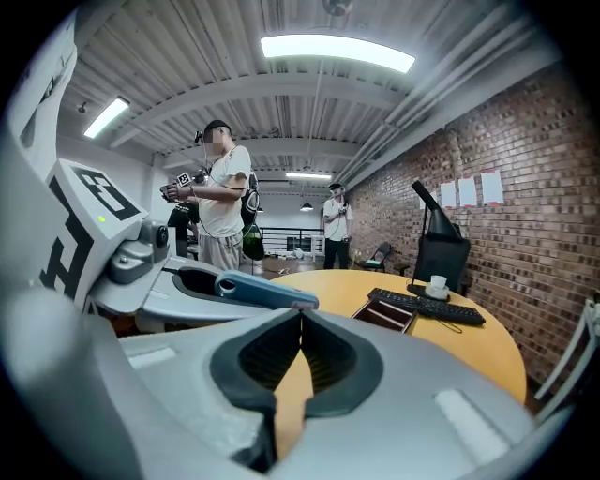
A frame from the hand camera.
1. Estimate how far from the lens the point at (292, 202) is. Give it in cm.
470.8
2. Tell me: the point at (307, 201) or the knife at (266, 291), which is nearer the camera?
knife at (266, 291)
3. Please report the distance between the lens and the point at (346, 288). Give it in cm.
64.2
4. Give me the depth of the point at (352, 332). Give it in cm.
6.6
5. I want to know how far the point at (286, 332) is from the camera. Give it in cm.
8.5
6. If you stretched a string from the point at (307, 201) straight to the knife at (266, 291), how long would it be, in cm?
478.9
